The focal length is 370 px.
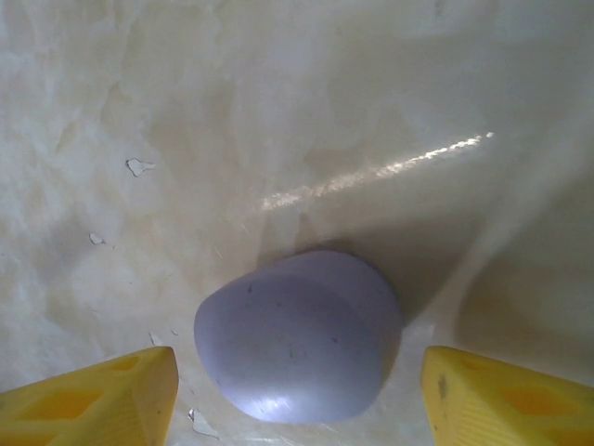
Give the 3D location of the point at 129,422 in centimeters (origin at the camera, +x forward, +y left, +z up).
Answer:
(6.9, 3.2, -3.7)

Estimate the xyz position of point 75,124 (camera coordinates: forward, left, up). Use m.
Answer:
(0.153, 0.094, 0.044)

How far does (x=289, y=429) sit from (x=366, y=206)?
90 mm

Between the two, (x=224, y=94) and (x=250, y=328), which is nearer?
(x=250, y=328)

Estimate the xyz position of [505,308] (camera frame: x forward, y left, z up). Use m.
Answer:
(0.083, -0.048, -0.019)

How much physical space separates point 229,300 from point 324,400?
32 mm

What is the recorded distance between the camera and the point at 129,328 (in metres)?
0.173

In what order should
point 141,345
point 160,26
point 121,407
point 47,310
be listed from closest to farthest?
point 121,407
point 160,26
point 141,345
point 47,310

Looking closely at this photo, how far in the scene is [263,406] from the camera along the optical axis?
8.6cm

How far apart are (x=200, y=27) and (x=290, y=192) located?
0.184 feet

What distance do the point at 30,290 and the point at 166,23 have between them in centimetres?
19.6

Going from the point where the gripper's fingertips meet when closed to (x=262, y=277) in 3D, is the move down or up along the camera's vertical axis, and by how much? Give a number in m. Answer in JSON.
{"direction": "up", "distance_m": 0.023}

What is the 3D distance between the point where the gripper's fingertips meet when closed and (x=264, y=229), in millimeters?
42

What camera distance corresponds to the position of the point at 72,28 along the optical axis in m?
0.138

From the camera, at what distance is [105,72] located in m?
0.135

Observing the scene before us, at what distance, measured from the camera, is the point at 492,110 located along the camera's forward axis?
75 millimetres

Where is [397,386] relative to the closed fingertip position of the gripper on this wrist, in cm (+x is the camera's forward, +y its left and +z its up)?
(1.0, -2.8, -1.0)

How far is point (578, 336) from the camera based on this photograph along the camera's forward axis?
7.7cm

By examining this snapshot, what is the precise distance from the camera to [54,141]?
0.166 metres

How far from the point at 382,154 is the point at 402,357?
5.5 cm

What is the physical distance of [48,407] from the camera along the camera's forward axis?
0.068 m

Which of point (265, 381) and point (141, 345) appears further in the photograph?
point (141, 345)

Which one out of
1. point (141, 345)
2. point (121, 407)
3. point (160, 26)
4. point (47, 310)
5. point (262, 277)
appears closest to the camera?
point (121, 407)

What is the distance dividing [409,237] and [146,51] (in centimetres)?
10.4

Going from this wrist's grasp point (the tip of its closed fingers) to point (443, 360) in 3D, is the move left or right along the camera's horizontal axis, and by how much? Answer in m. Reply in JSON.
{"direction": "right", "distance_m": 0.032}

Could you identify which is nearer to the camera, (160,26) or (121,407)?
(121,407)

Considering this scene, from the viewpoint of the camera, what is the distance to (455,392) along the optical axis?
0.076 metres
